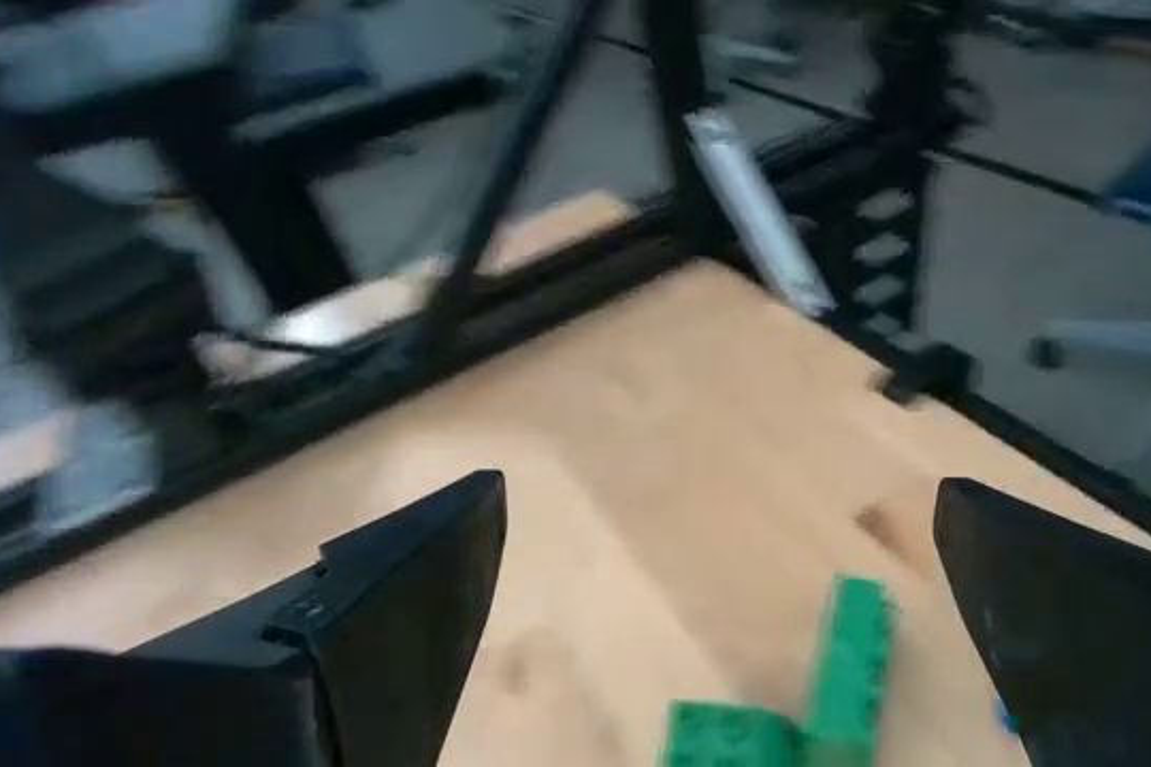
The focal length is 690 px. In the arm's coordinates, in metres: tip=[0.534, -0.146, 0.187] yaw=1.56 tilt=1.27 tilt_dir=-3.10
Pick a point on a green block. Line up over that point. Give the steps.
Green block: at (853, 659)
Going straight down, the gripper lands: below the image
Offset right in the image: about 0.028 m
Offset up in the image: about 0.061 m
Image right, in the arm's axes = (cos(yaw), sin(yaw)) = (cos(1.56), sin(1.56)) = (0.011, 1.000)
Image up, in the arm's axes = (-sin(yaw), cos(yaw)) = (-1.000, 0.011)
Move = offset right * image right + offset up * image up = 0.028 * (0.011, 1.000) + 0.061 * (-1.000, 0.011) = (-0.061, 0.029) m
Target = tip + move = (0.534, -0.146) + (-0.061, 0.029) = (0.473, -0.117) m
Length of the move = sqrt((-0.061)^2 + 0.029^2) = 0.068 m
Lined up before moving (within 0.02 m)? 0.068 >= 0.02, so no
